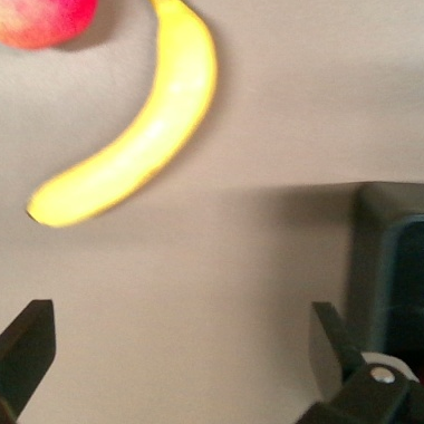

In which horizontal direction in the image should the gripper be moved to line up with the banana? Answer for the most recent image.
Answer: left
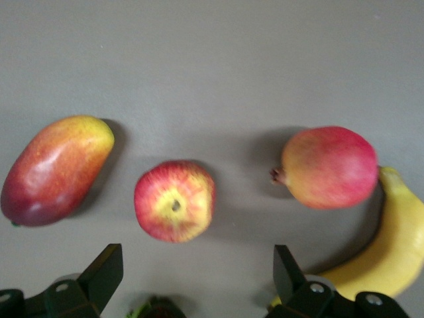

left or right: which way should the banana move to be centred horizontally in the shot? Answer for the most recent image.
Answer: left
